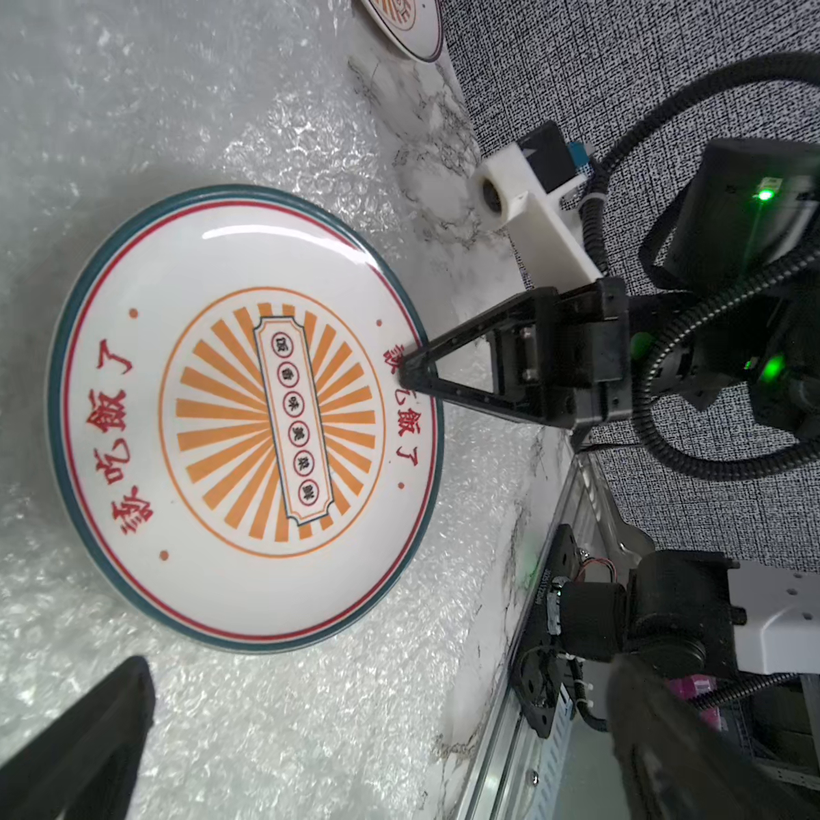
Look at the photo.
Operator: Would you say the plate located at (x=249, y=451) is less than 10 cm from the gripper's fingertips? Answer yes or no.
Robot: no
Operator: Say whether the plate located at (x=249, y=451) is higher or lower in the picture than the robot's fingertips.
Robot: higher
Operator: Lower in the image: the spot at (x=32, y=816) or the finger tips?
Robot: the spot at (x=32, y=816)
